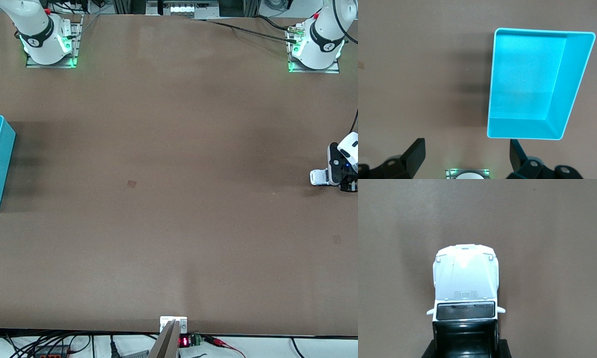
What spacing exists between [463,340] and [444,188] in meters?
0.129

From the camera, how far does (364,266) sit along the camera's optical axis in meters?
0.168

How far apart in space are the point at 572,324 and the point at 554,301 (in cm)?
3.3

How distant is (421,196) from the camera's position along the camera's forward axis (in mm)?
169

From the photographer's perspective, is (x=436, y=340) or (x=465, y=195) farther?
(x=465, y=195)

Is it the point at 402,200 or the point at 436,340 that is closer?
the point at 436,340

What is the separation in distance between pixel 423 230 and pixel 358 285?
77 mm

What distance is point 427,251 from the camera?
6.77 inches

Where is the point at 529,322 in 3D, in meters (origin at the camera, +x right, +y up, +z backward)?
(0.052, -0.054, -0.184)

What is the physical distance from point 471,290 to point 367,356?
12.6 cm

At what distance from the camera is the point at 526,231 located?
0.585ft

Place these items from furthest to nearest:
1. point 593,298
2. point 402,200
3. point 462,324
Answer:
point 593,298 → point 402,200 → point 462,324

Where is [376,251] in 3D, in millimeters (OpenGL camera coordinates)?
(-90, 15, -169)

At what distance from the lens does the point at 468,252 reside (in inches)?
5.55

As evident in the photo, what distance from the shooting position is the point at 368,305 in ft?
0.560

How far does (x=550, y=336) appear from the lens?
187mm

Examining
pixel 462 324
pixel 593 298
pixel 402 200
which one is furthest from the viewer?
pixel 593 298

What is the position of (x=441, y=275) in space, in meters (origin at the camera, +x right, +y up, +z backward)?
(-0.026, -0.005, -0.138)

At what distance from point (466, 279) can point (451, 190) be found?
8.5 centimetres

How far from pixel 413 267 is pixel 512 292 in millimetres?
96

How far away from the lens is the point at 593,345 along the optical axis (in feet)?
0.629

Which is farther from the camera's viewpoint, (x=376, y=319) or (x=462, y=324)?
(x=376, y=319)

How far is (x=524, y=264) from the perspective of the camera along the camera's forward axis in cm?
18.0
